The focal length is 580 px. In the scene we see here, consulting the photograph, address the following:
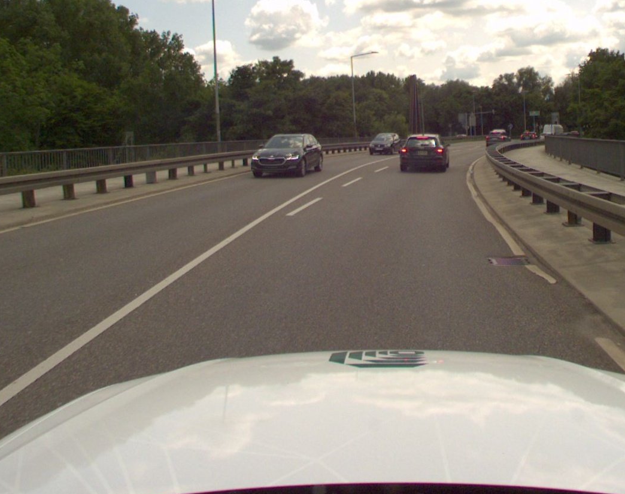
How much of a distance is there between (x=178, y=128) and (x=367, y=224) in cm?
5575

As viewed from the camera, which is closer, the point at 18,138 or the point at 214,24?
the point at 214,24

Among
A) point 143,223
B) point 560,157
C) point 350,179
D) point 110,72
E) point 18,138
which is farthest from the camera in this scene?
point 110,72

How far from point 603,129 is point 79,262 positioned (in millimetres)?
58410

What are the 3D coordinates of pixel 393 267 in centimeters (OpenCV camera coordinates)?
(94, 23, 675)

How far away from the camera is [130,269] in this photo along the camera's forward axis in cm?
701

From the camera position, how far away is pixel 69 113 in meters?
62.3

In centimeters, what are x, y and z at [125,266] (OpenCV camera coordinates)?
(-211, 18, 708)

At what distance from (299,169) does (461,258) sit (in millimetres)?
13794

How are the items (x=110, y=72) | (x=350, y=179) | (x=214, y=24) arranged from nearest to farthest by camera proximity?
(x=350, y=179), (x=214, y=24), (x=110, y=72)

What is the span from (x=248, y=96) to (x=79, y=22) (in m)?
35.3

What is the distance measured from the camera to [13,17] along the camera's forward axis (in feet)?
229

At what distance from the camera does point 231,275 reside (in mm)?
6553

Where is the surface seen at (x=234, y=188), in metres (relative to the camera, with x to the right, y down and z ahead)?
(-2.10, -1.60, 16.26)

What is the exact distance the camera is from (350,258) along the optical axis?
7227 mm

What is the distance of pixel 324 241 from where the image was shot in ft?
27.7

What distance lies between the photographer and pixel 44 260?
7.51 metres

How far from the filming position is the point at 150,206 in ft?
42.4

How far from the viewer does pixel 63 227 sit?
1008cm

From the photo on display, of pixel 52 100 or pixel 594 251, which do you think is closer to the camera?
pixel 594 251

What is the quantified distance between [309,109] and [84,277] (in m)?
47.4

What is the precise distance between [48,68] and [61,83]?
1872 mm

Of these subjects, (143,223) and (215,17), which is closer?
(143,223)
